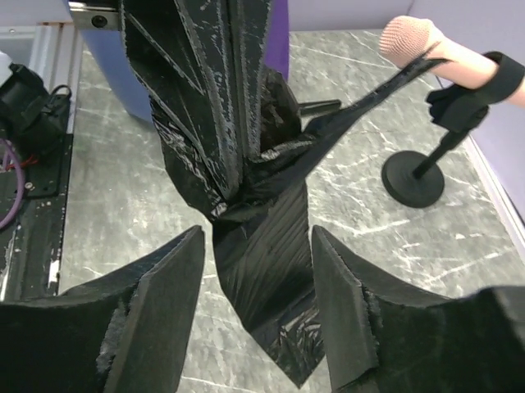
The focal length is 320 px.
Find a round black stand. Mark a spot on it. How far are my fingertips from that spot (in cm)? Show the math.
Where the fingertips would meet: at (256, 234), depth ≈ 14.9 cm
Round black stand: at (416, 192), depth ≈ 54.3 cm
Ahead = object depth − fingertip depth = 54.3 − 14.9 = 39.4 cm
Right of the fingertips ≈ 25.5 cm
Down from the fingertips ≈ -2.2 cm
Total distance = √(ahead² + right² + down²) = √(39.4² + 25.5² + (-2.2)²) = 47.0 cm
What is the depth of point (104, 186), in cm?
50.9
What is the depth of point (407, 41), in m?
0.311
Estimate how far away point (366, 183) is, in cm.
55.8
